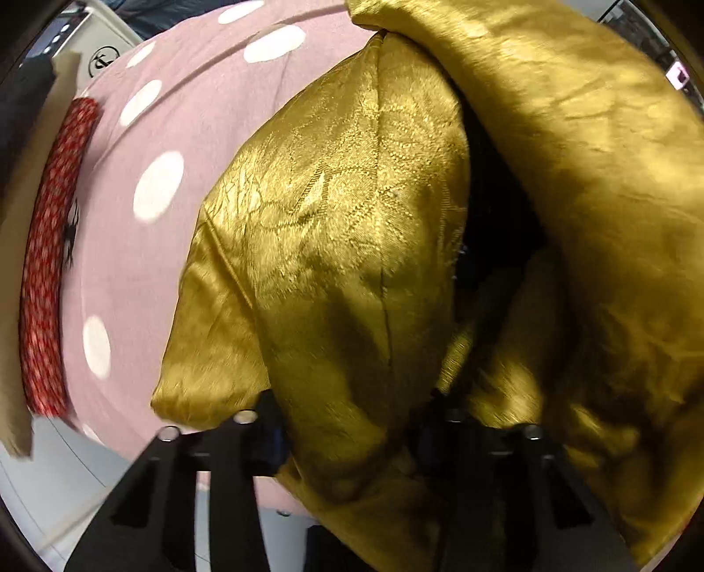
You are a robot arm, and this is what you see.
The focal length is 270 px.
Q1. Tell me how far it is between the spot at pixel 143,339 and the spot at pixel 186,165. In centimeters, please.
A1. About 16.2 centimetres

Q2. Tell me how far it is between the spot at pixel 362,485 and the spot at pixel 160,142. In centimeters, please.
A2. About 32.5 centimetres

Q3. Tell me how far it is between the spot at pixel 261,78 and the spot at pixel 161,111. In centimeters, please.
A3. About 12.9 centimetres

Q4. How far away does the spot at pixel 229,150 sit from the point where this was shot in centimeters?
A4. About 18.8 centimetres

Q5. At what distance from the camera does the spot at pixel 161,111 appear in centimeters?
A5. About 19.5 centimetres

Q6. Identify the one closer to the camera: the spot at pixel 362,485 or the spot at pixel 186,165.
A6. The spot at pixel 362,485

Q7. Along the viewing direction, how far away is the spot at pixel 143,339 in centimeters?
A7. About 19.2 centimetres

